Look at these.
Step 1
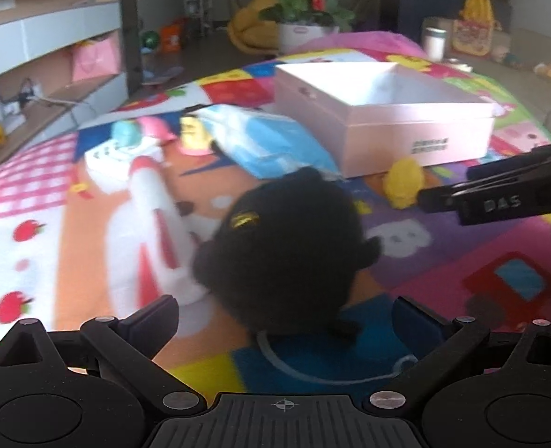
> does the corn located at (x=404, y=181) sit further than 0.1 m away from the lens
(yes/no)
yes
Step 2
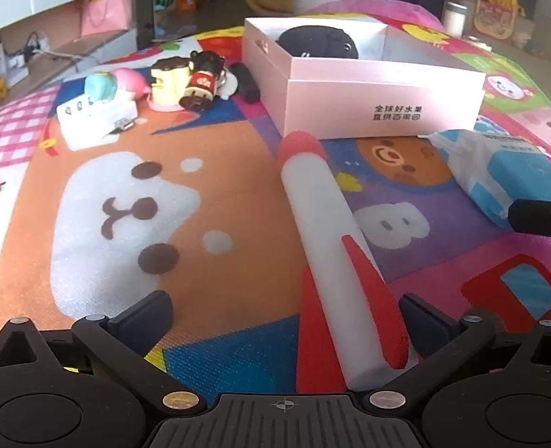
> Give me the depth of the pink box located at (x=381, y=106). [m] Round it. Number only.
0.26
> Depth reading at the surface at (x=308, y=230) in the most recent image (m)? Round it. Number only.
0.17
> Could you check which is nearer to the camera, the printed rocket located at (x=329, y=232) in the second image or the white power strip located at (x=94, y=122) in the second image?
printed rocket
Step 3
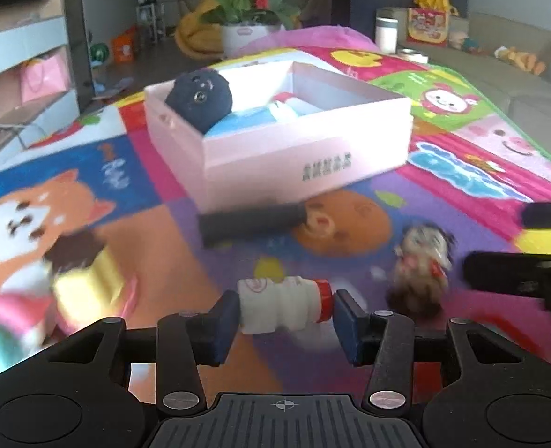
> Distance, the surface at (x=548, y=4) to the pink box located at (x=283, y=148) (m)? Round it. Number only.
2.25
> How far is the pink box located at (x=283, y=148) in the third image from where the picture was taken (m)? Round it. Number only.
0.24
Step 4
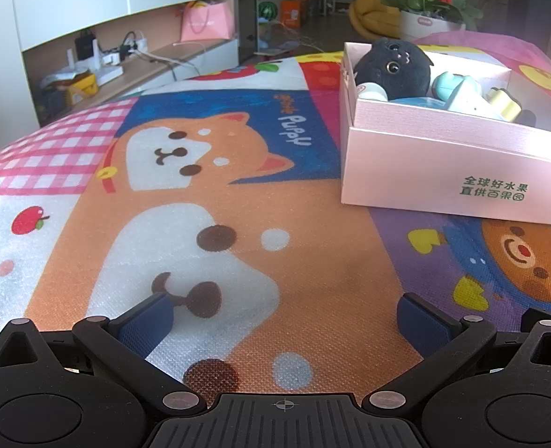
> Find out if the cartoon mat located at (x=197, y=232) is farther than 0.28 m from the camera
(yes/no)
no
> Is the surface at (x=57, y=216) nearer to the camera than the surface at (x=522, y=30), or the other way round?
surface at (x=57, y=216)
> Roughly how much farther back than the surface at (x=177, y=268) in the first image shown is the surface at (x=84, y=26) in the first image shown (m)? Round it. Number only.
1.35
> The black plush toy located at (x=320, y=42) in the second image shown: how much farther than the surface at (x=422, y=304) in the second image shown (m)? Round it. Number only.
0.21
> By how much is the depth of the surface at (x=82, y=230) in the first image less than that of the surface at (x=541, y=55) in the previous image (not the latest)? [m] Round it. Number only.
1.03
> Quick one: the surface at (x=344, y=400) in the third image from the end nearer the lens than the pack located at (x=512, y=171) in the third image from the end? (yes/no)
yes
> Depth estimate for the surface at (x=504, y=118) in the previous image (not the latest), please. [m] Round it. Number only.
0.47
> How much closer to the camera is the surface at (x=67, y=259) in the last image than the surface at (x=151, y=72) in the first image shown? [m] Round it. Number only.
2.59
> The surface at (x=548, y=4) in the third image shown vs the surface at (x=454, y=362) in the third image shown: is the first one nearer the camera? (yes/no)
no
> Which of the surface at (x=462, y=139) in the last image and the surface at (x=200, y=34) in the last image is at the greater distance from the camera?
surface at (x=200, y=34) in the last image
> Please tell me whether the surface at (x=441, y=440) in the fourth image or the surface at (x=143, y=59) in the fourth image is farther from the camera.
surface at (x=143, y=59) in the fourth image
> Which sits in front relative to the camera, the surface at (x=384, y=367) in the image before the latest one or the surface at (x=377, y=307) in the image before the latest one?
surface at (x=384, y=367) in the image before the latest one
